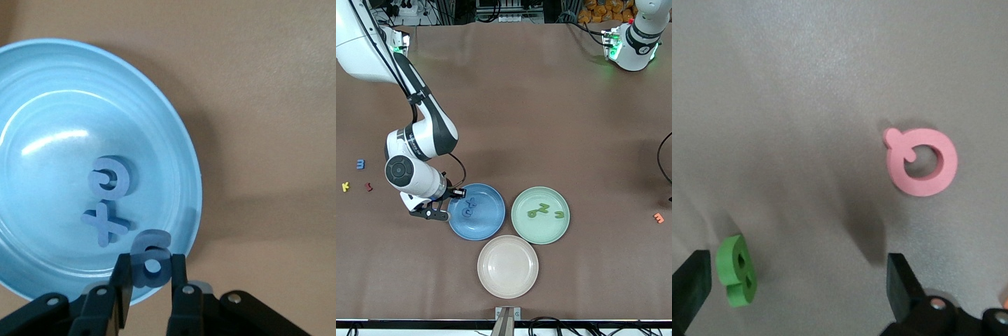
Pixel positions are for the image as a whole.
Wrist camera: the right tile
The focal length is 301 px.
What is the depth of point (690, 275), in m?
0.13
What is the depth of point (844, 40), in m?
0.15
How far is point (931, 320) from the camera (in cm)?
9.6
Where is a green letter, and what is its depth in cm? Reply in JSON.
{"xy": [739, 269], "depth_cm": 14.5}
